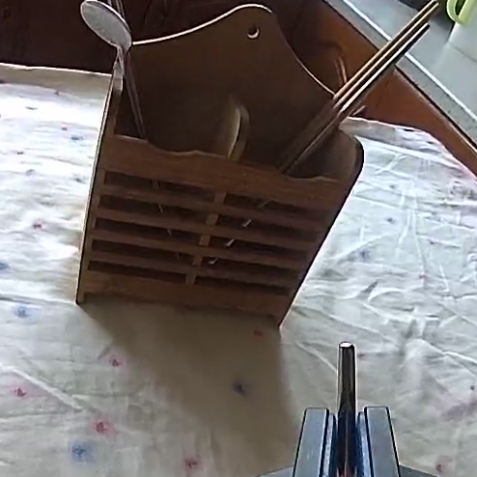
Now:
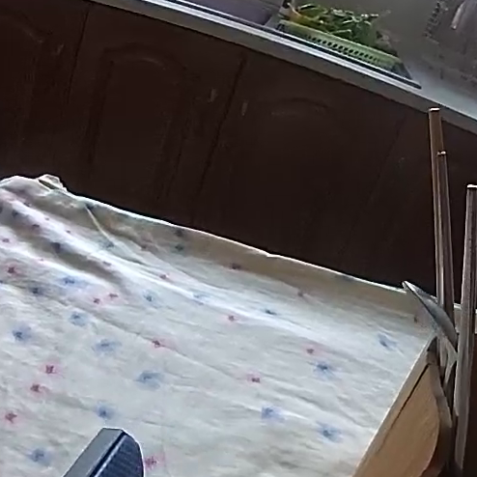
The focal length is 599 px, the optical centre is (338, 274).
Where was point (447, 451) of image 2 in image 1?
[124, 112]
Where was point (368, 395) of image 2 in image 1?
hidden
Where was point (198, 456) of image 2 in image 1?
out of view
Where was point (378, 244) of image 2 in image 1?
hidden
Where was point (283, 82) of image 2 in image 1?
out of view
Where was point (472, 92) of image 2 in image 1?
out of view
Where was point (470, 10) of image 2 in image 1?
out of view
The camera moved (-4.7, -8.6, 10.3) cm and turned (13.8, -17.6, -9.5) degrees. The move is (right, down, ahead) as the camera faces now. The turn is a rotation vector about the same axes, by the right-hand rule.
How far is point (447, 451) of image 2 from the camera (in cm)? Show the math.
Same point in image 1: (124, 112)
Lens distortion: too large to triangulate
Depth ≈ 20.8 cm
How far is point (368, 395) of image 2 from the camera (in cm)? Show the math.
Same point in image 1: hidden, so can't triangulate
Depth ≈ 42.2 cm
